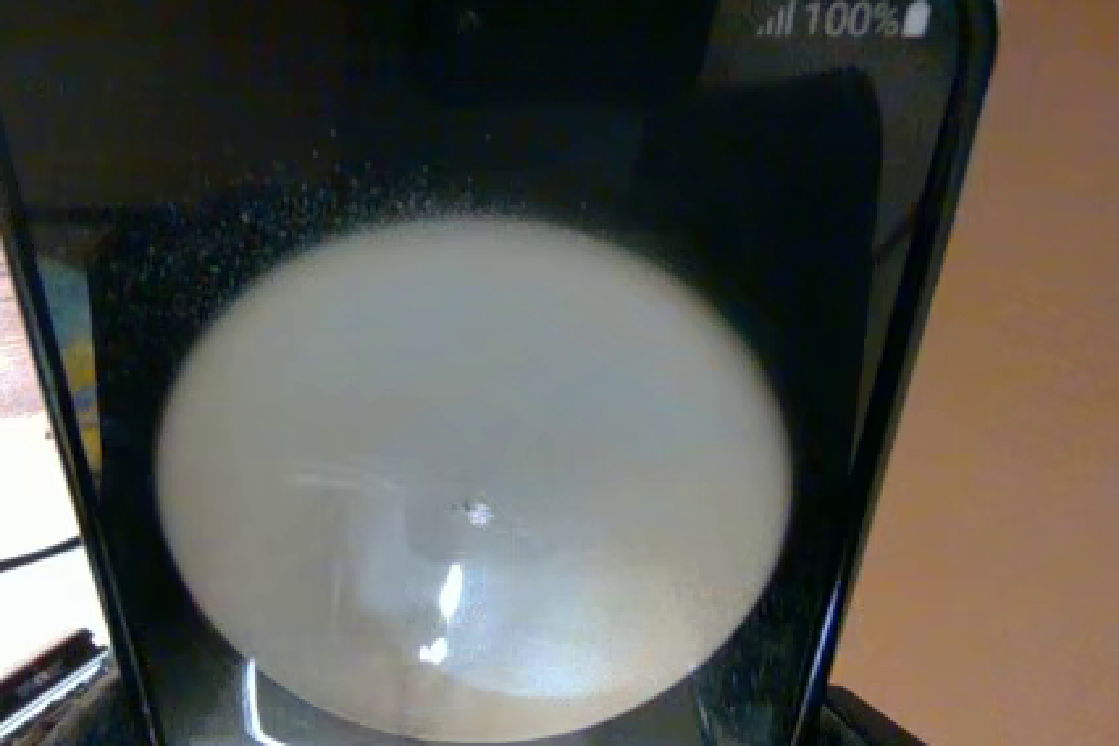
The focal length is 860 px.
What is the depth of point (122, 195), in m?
0.066
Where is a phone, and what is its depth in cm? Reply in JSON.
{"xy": [476, 221], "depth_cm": 6.7}
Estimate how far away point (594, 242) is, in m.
0.067
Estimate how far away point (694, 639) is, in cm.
8.4
